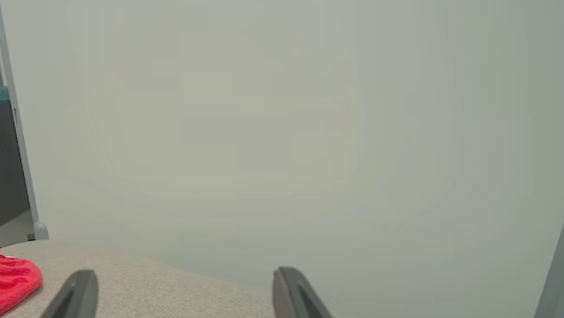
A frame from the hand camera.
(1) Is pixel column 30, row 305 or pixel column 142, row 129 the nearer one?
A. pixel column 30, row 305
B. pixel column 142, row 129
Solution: A
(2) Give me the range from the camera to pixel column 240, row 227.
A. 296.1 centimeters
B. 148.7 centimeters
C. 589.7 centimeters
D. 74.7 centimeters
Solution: D
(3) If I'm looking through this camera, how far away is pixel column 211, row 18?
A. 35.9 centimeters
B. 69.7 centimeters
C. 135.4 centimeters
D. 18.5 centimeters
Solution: B
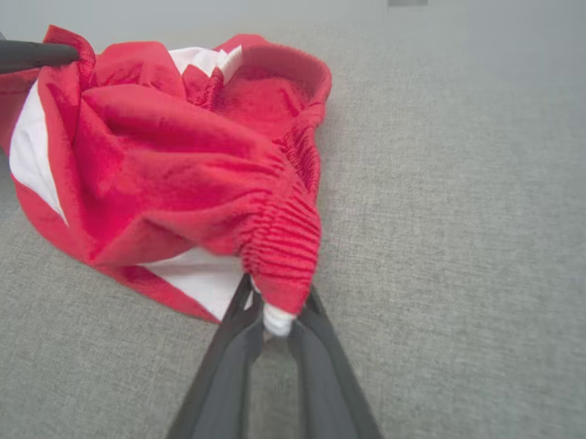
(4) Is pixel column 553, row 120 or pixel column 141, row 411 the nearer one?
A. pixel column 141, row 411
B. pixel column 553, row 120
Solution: A
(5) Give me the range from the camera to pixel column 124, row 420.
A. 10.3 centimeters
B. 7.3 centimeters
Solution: A
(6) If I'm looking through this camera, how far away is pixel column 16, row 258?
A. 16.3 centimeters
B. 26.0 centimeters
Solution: A
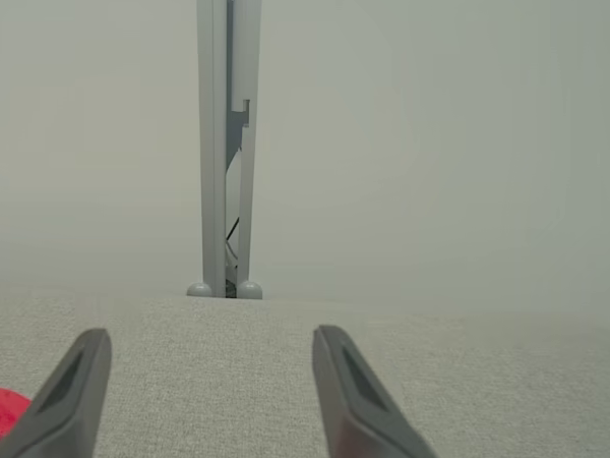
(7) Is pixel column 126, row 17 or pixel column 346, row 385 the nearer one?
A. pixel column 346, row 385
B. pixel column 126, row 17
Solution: A
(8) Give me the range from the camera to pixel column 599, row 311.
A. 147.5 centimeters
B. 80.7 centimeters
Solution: B
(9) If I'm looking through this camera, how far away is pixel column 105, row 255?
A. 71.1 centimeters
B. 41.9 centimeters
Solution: A
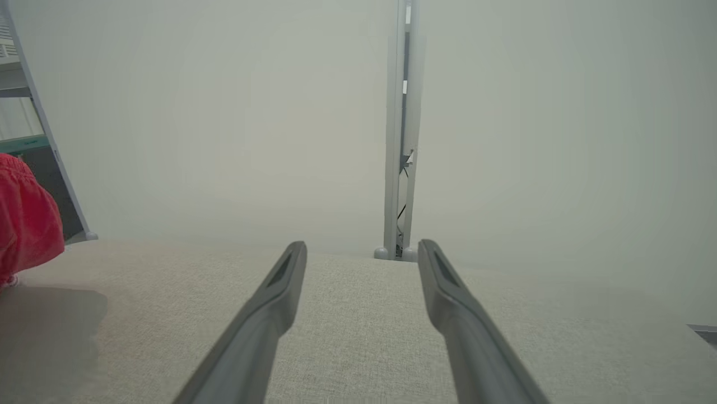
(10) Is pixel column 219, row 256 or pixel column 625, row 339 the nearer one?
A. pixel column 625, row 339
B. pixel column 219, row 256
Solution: A
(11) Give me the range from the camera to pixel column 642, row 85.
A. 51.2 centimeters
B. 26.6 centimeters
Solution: A
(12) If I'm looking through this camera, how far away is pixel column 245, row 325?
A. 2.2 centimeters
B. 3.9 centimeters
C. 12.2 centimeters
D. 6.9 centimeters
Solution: D
